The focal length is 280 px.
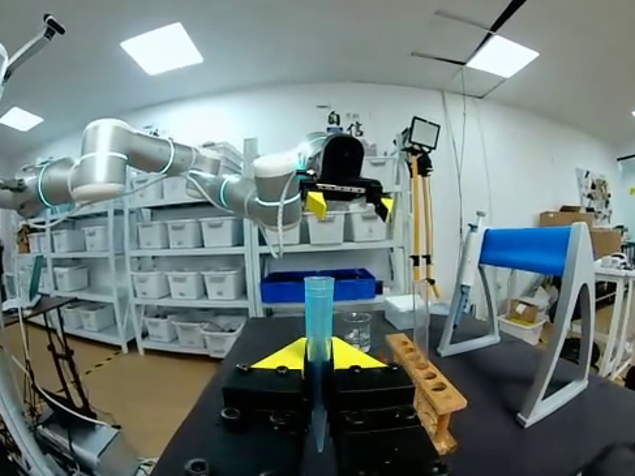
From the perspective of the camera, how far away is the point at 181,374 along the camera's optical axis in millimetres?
1726

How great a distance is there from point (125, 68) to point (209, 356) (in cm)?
277.4

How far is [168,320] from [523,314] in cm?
300.9

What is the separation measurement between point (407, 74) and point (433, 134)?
3.504 ft

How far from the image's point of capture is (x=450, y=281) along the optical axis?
2574mm

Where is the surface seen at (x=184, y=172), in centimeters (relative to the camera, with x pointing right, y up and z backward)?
(-40.6, 20.0, -75.5)

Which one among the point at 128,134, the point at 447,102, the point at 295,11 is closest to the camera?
the point at 128,134

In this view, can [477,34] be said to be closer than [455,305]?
No

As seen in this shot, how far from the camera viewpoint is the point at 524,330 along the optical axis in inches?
64.77

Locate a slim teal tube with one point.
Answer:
[316,314]

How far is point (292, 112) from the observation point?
2.570 m

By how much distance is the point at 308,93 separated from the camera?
8.449ft

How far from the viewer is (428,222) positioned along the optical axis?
2.175 metres

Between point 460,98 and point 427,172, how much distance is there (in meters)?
1.492

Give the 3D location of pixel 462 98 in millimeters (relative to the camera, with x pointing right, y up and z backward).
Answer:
(1708, 1663, -2631)

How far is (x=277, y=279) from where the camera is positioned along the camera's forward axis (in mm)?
2332

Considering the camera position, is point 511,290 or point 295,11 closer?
point 295,11

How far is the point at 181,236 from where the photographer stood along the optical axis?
205.3 cm
